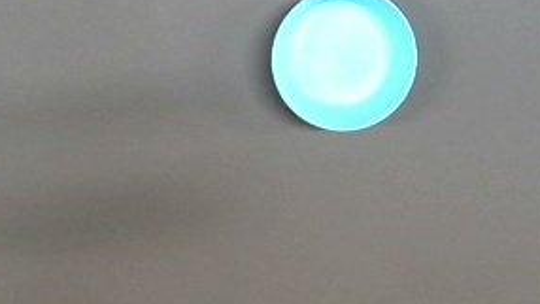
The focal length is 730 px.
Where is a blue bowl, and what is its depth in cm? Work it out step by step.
Location: (344, 55)
Endpoints: (272, 59), (416, 59)
Apparent span = 416 − 272 = 144 px
Actual span ≈ 12.0 cm
Depth = focal length × actual span / apparent span = 730 × 12.0 / 144 = 60.8 cm
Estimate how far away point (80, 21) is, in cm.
63.9
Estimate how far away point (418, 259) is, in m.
0.676
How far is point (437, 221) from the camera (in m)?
0.670
